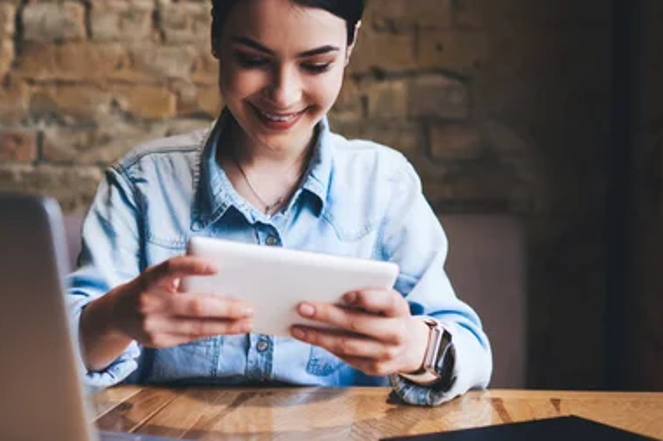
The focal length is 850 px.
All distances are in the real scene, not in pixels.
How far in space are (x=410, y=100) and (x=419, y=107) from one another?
0.09 ft

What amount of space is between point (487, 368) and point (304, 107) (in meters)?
0.53

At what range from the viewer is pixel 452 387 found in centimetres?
111

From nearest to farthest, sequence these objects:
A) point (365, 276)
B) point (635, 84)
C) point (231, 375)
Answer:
point (365, 276), point (231, 375), point (635, 84)

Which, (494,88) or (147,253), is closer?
(147,253)

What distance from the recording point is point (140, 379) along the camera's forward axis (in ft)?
4.83

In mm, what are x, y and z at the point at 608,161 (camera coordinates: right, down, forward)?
(645, -139, 2059)

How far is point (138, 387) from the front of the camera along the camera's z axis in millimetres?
1196

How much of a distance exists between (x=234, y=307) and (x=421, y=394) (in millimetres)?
312

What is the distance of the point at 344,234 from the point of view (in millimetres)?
1482

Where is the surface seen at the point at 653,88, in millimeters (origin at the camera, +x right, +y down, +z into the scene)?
(666, -275, 1834)

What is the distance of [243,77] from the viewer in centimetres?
138

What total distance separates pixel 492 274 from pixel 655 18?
63 cm

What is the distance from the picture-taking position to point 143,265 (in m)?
1.46

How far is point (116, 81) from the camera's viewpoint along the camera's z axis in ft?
6.91

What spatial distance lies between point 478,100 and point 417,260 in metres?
0.75

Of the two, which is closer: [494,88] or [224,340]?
[224,340]

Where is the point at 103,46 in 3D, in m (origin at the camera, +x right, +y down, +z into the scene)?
(-0.57, -0.44, 2.10)

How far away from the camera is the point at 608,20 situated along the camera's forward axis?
205 cm

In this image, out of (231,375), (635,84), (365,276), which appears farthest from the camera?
(635,84)

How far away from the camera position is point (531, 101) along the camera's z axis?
2.07 m

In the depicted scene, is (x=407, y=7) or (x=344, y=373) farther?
(x=407, y=7)

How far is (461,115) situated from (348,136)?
274 millimetres
